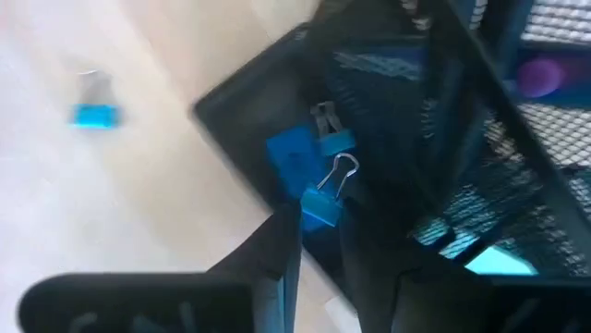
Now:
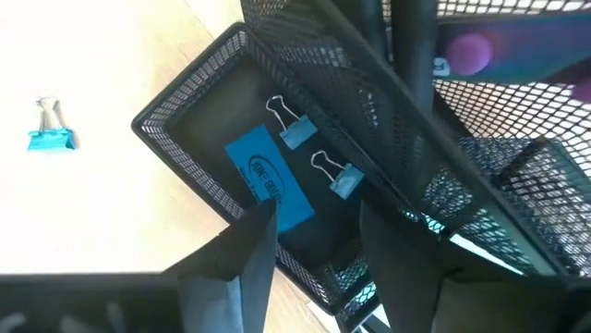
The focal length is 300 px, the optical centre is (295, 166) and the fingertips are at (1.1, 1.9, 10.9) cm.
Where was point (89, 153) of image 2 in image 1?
[134, 131]
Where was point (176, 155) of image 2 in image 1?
[221, 142]
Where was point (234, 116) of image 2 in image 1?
[276, 112]
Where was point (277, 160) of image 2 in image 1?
[313, 162]
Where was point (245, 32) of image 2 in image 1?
[305, 31]
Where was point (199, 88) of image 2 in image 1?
[249, 83]
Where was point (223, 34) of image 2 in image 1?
[283, 38]
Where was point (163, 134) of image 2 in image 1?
[209, 120]
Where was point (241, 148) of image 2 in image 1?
[280, 144]
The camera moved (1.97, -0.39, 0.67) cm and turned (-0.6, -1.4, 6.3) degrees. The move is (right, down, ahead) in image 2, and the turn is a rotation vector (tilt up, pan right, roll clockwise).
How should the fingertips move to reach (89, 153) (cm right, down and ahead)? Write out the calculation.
In image 1: (134, 131)
Lens distortion: small
Without the rotation = (134, 131) rotated by (0.6, 1.4, -6.3) degrees = (140, 146)
Disparity in x = 140 - 89 = 51 px
Pixels from centre = 140 - 295 = -155 px
Depth = (focal length × move right - pixels from centre × move ahead) / disparity = (300 × 1.97 - (-155) × 0.67) / 51 = (591 - (-103.85)) / 51 = 694.85 / 51 = 13.6 cm
Right of the camera = (x - centre x) × depth / focal length = (89 - 295) × 13.6 / 300 = -9.3 cm
Down from the camera = (y - centre y) × depth / focal length = (153 - 166) × 13.6 / 300 = -0.6 cm
From the fingertips = (right, down, depth) - fingertips = (-9.3, -0.6, 13.6) - (1.1, 1.9, 10.9) = (-10.4, -2.5, 2.7) cm
If I closed now, would that point be between the fingertips? no
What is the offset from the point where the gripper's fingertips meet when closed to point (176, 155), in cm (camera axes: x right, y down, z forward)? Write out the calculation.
In image 1: (221, 142)
Lens distortion: small
Without the rotation = (221, 142) rotated by (0.6, 1.4, -6.3) degrees = (226, 147)
Disparity in x = 226 - 176 = 50 px
Pixels from centre = 226 - 295 = -69 px
Depth = (focal length × move right - pixels from centre × move ahead) / disparity = (300 × 1.97 - (-69) × 0.67) / 50 = (591 - (-46.23)) / 50 = 637.23 / 50 = 12.7 cm
Right of the camera = (x - centre x) × depth / focal length = (176 - 295) × 12.7 / 300 = -5.0 cm
Down from the camera = (y - centre y) × depth / focal length = (155 - 166) × 12.7 / 300 = -0.5 cm
From the fingertips = (right, down, depth) - fingertips = (-5.0, -0.5, 12.7) - (1.1, 1.9, 10.9) = (-6.1, -2.4, 1.8) cm
If I closed now, would that point be between the fingertips? no
